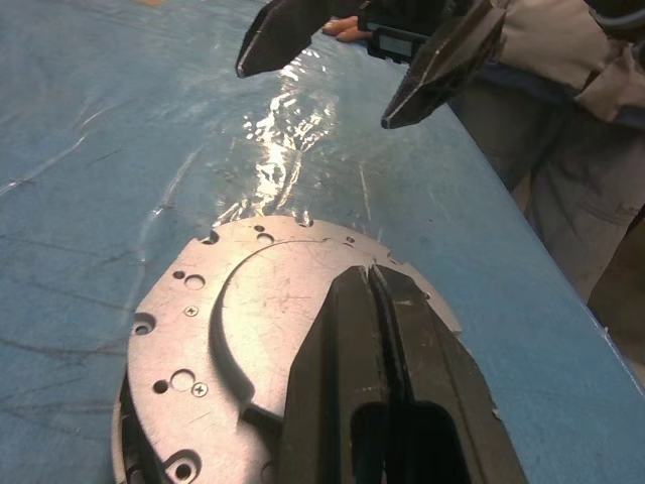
Q1. Work out which of pixel <235, 153> and the point at <251, 303> is closer to the camera. Reply in plain English.
A1. Comparing how far pixel <235, 153> and the point at <251, 303> are from the camera, the nearer is the point at <251, 303>.

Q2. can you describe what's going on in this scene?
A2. a round silver metal piece with holes and screws sits on a blue surface with a shiny, wrinkled clear covering. dark gripper fingers reach in from the bottom, and another pair of dark fingers hangs at the top. part of a person in tan and grey clothes is visible at the right edge.

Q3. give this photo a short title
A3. round metal plate on a blue table

Q4. Find the depth of pixel <536, 404>. Use inches. Reply in plain English.
A4. The distance between the camera and pixel <536, 404> comes out to 6.0 inches.

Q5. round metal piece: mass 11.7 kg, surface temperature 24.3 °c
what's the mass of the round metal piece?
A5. the round metal piece has a mass of 11.7 kg.

Q6. Camera distance of pixel <105, 463>, in inches? Reply in plain English.
A6. The estimated depth of pixel <105, 463> from the camera is 4.0 inches.

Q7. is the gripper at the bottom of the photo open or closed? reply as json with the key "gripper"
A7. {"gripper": "closed"}

